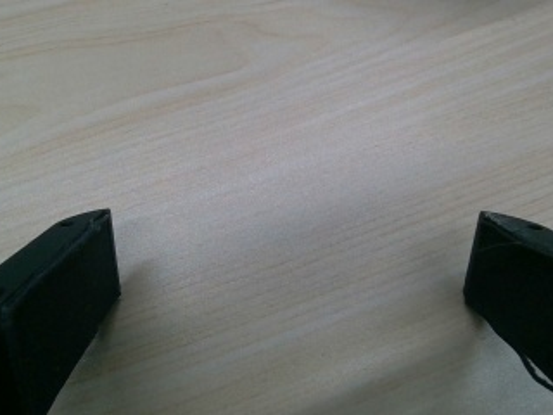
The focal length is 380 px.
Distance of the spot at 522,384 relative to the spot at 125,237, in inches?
Somewhere around 4.3 in.
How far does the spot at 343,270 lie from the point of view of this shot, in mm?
About 104 mm from the camera.
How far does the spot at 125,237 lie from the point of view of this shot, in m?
0.106 m, roughly.
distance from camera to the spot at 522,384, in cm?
That's 9.4 cm.
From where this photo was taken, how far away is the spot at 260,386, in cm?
It's 9.1 cm away.
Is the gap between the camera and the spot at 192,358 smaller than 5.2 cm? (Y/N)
N
